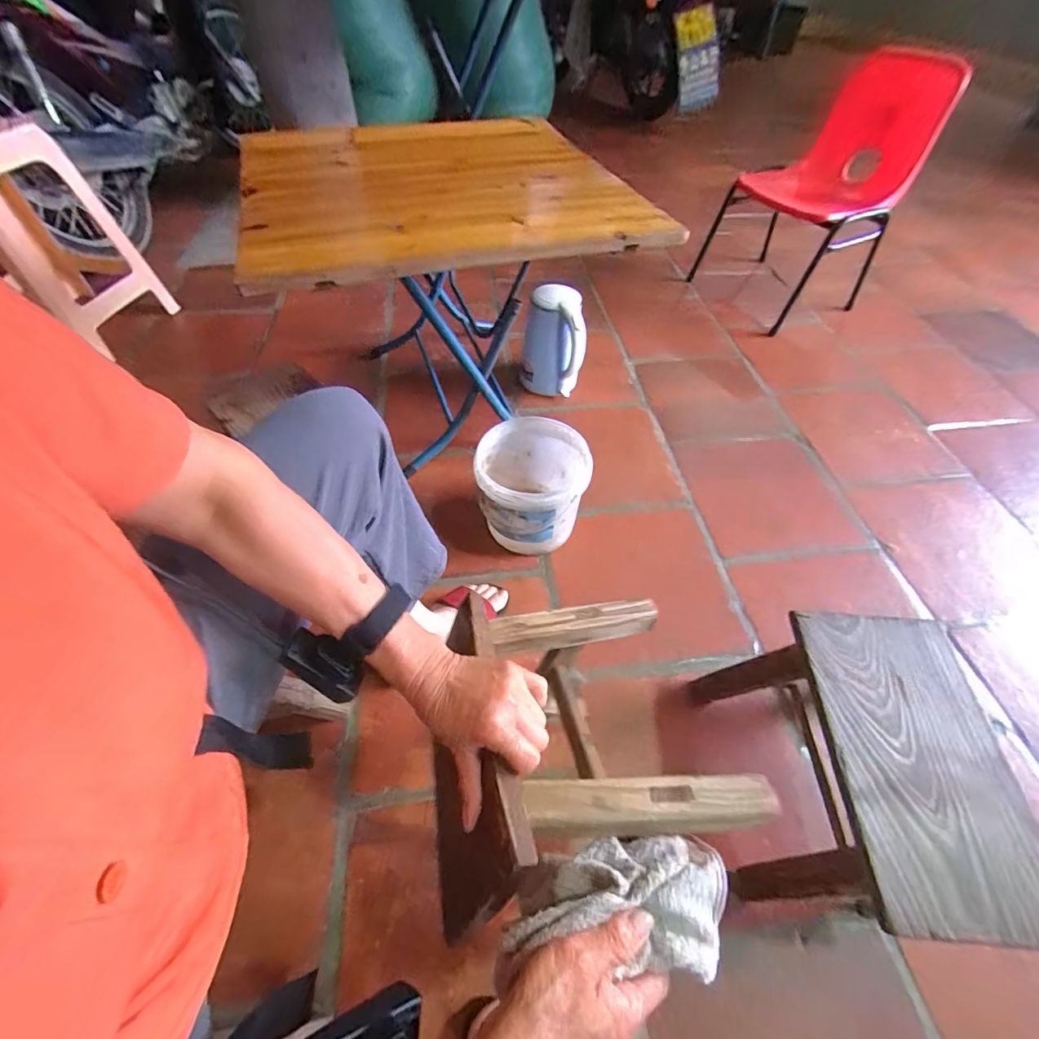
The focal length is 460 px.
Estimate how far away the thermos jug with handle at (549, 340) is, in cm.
118.7
